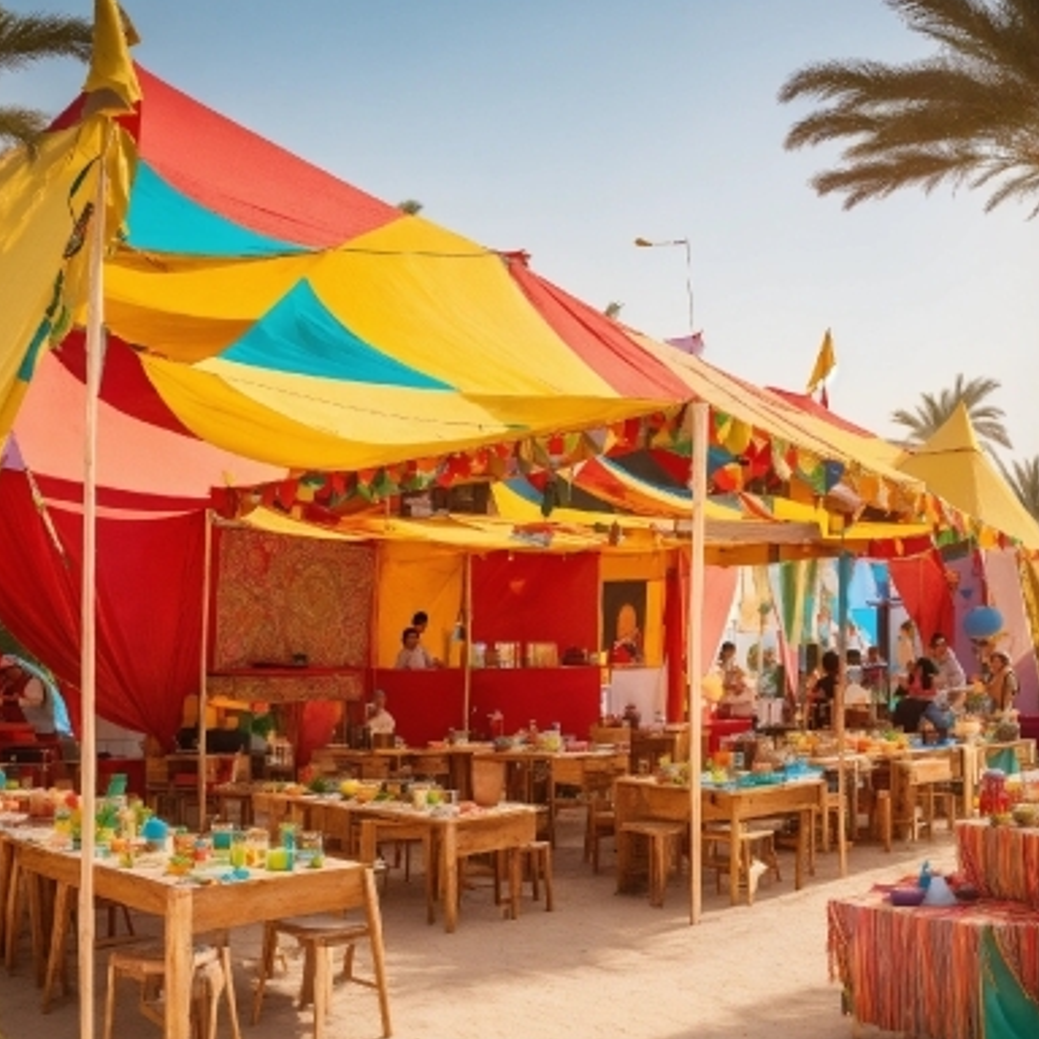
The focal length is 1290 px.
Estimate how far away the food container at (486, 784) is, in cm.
899.2
